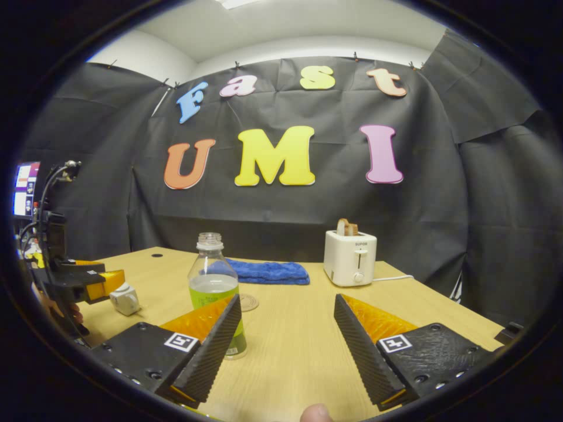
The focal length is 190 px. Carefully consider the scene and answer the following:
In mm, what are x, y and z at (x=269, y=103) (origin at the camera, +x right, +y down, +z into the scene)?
(-66, -648, 872)

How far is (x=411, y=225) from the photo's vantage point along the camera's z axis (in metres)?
0.625

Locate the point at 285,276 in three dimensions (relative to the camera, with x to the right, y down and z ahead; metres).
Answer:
(0.010, 0.205, 0.503)

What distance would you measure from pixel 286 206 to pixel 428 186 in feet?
1.935

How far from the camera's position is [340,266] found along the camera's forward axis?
469mm

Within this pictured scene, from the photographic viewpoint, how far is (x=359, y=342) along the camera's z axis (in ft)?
0.241

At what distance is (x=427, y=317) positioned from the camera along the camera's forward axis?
249 mm

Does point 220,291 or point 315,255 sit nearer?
point 220,291

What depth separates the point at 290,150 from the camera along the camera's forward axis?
0.794 meters

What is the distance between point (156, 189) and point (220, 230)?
1.686ft

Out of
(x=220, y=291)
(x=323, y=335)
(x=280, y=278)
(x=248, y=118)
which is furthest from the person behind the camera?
(x=248, y=118)

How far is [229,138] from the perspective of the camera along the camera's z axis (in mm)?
889

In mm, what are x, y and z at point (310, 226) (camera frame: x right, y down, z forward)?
(112, 65, 731)

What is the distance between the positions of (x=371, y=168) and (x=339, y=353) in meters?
0.677

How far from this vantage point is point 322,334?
256 mm

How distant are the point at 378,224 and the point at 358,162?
0.281 m

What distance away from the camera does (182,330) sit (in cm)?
7.6

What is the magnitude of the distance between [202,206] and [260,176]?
1.033 feet

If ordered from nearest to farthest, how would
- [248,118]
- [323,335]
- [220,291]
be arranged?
[220,291] → [323,335] → [248,118]

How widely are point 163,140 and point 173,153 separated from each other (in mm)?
195

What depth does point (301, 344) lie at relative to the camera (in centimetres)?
23.0

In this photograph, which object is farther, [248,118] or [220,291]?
[248,118]

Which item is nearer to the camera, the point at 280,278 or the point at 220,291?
the point at 220,291
